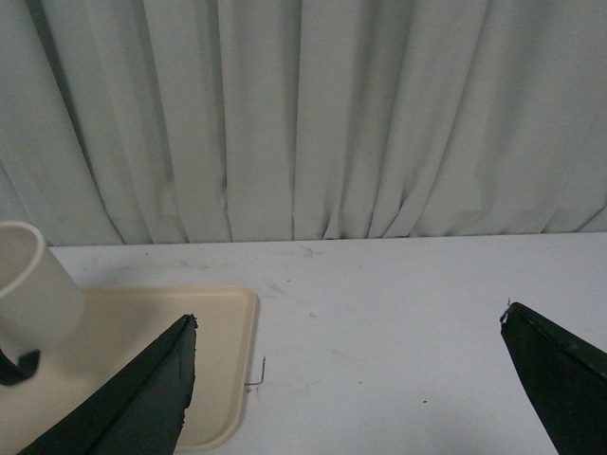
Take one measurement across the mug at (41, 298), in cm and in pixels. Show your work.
Physical size ~ 9.8 cm
Opposite edges: (41, 234), (41, 351)
Size in the image = 351 - 234 = 117 px
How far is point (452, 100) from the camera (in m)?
0.47
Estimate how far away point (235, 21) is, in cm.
40.8
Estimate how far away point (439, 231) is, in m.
0.63
